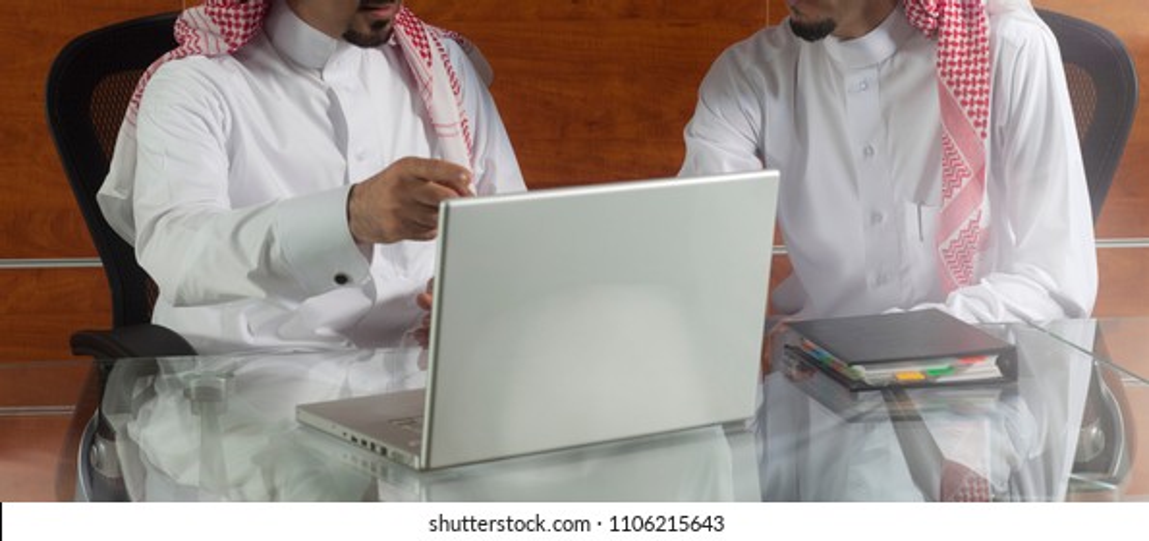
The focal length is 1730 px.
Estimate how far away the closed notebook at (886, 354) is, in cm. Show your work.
Opposite edges: (802, 354), (1011, 344)
True size ≈ 22.3 cm
Size in the image = √((1011 − 802)² + (354 − 344)²) = 209 px
Distance = focal length × true size / size in the image = 1730 × 22.3 / 209 = 184.6 cm
